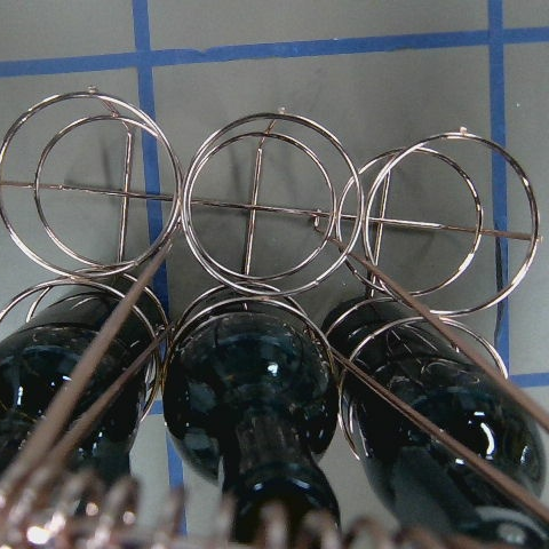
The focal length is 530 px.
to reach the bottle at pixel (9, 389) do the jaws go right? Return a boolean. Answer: False
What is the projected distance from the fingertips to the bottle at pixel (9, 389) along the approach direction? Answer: Ignoring sideways offset, the bottle at pixel (9, 389) is ahead of the fingertips along the gripper's axis by 3.4 centimeters.
